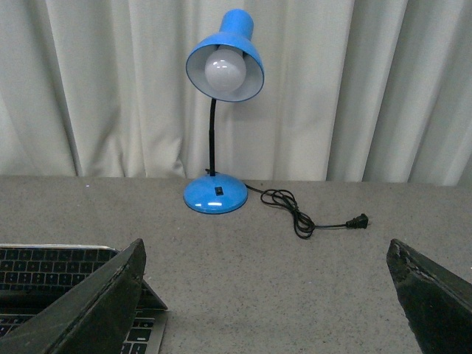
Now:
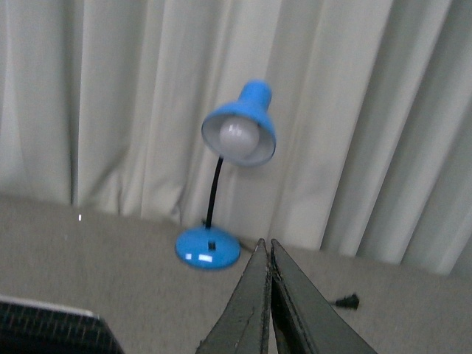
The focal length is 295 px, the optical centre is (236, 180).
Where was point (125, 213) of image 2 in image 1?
[130, 175]
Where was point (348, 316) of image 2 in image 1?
[358, 234]
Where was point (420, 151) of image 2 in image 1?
[417, 62]
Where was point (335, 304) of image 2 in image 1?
[345, 225]
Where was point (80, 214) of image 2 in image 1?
[87, 182]
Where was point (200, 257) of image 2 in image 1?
[210, 203]
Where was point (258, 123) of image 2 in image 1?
[243, 52]
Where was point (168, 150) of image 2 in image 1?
[159, 103]
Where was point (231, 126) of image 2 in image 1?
[216, 59]
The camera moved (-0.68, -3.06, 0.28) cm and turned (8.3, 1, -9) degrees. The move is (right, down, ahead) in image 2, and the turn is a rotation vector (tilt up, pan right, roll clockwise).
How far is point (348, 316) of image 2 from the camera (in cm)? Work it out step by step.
In image 1: (358, 234)
Lens distortion: small
Without the rotation = (358, 234) rotated by (-8.3, -1, 9) degrees = (343, 298)
Parallax in y = 298 − 316 = -18 px
Pixels from centre = 298 − 180 = 118 px
Depth = (focal length × move down − pixels from centre × move ahead) / parallax = (295 × (-3.06) − 118 × 0.28) / (-18) = (-902.7 − 33.04) / (-18) = -935.74 / (-18) = 52.0 cm
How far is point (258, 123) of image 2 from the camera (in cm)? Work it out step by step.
In image 1: (243, 52)
Lens distortion: small
Without the rotation = (243, 52) rotated by (-8.3, -1, 9) degrees = (253, 102)
Parallax in y = 102 − 123 = -21 px
Pixels from centre = 102 − 180 = -78 px
Depth = (focal length × move down − pixels from centre × move ahead) / parallax = (295 × (-3.06) − (-78) × 0.28) / (-21) = (-902.7 − (-21.84)) / (-21) = -880.86 / (-21) = 41.9 cm
